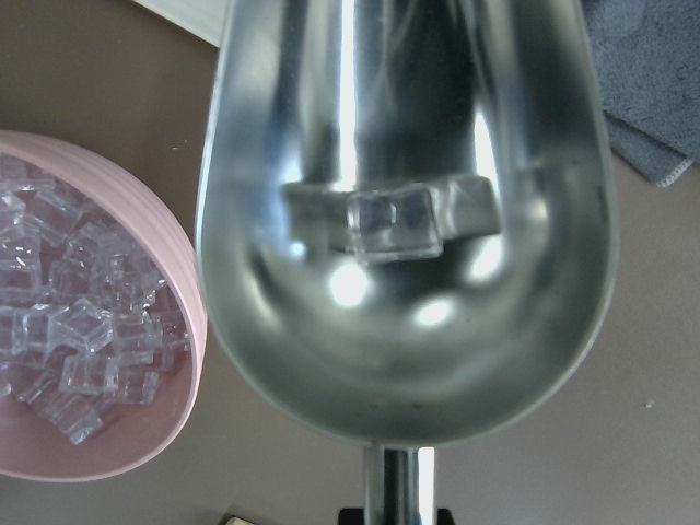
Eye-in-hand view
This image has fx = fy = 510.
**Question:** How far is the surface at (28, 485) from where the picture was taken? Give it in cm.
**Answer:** Close to 43.6 centimetres.

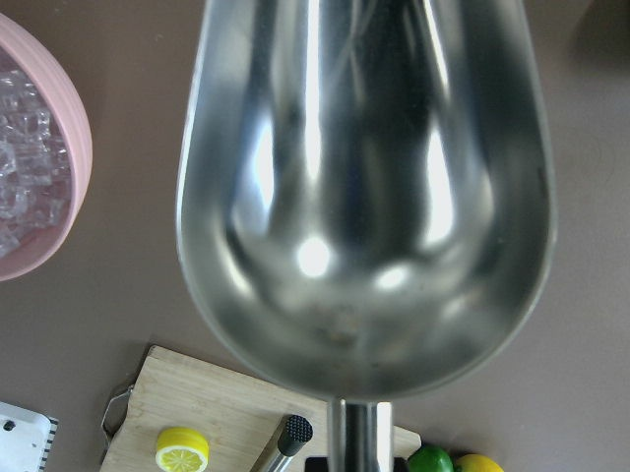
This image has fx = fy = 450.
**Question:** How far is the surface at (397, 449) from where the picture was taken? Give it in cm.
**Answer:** Close to 53.2 centimetres.

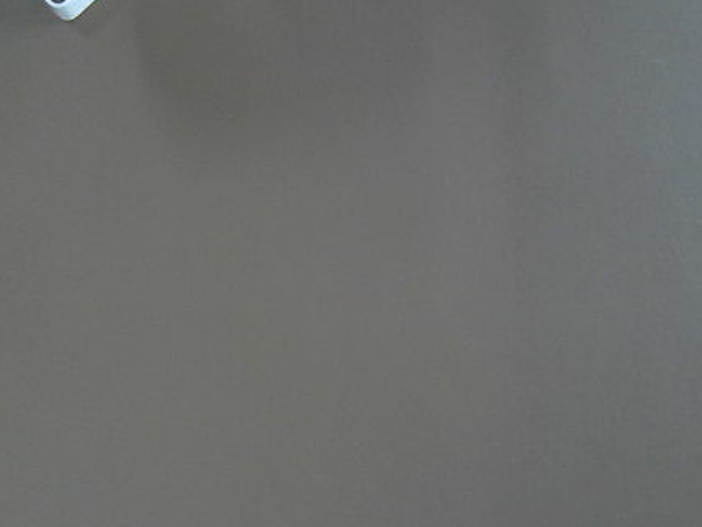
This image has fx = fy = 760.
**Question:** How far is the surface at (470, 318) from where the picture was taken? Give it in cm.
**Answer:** Close to 33.5 centimetres.

